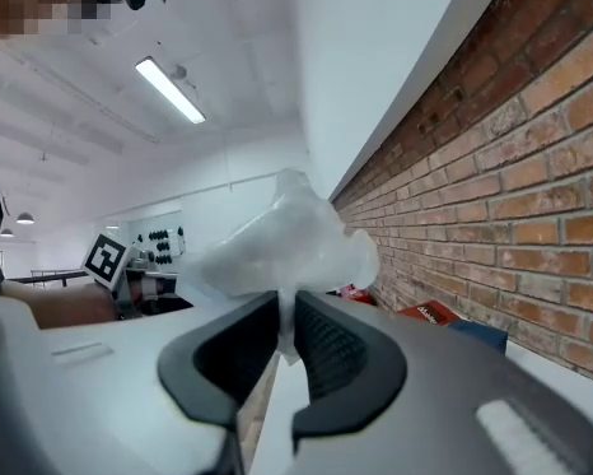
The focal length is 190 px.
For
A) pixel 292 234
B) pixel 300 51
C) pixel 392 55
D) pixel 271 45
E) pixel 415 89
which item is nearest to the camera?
pixel 292 234

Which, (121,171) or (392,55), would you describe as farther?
(121,171)

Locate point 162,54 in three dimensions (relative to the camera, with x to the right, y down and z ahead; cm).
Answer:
(-147.1, -190.8, 118.9)

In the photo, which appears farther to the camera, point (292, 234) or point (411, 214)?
point (411, 214)

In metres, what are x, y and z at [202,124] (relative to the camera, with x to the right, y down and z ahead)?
(-1.648, -1.928, 2.729)

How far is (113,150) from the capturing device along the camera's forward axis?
2.820m

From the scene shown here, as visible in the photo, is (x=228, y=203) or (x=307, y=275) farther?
(x=228, y=203)

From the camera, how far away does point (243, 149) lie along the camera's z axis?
116.22 inches

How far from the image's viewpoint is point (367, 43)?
1.232 ft

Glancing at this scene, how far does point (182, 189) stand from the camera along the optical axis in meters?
3.067

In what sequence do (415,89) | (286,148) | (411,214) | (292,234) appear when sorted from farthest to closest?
(286,148) > (411,214) > (415,89) > (292,234)

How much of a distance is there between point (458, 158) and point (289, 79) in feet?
8.249

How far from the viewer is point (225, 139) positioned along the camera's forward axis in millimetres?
2962

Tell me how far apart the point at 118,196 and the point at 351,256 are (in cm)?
505.4

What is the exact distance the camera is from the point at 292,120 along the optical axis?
2879 mm

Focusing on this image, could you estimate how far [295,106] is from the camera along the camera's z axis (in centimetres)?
264.0

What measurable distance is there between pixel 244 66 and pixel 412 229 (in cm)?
243.7

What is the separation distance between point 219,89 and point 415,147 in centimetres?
261.7

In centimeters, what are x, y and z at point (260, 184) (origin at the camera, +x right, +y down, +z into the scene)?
(-59.1, -85.9, 297.4)

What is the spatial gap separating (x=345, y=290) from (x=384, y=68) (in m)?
1.638

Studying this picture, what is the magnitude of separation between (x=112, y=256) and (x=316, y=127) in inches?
73.61

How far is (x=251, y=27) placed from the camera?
1.132 meters

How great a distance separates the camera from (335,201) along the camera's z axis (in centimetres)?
255.1
